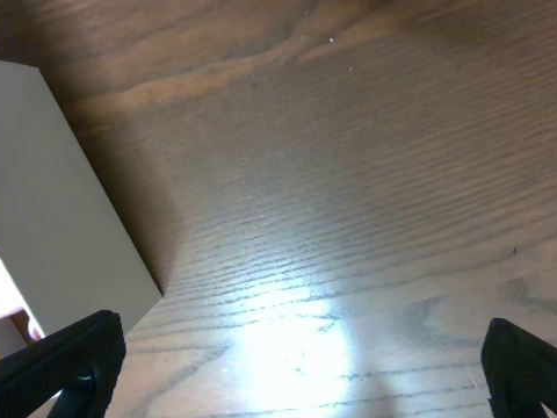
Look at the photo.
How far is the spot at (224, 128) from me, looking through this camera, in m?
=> I'd estimate 0.257 m.
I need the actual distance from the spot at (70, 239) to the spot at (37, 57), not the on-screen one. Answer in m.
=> It comes to 0.136 m.
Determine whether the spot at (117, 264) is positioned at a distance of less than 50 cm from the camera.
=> yes
